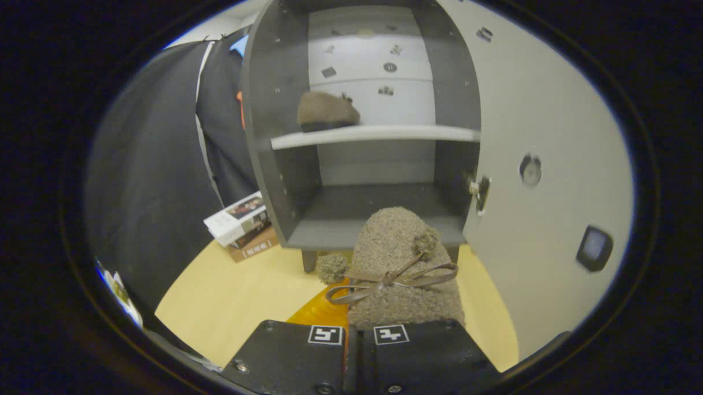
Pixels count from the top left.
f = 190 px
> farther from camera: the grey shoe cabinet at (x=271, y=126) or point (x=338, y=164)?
Point (x=338, y=164) is further.
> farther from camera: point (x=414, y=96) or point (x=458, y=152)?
Point (x=414, y=96) is further.
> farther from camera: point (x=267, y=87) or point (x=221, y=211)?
Point (x=221, y=211) is further.
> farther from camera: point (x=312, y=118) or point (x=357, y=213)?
Point (x=357, y=213) is further.
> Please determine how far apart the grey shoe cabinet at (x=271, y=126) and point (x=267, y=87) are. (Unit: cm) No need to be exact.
~9 centimetres
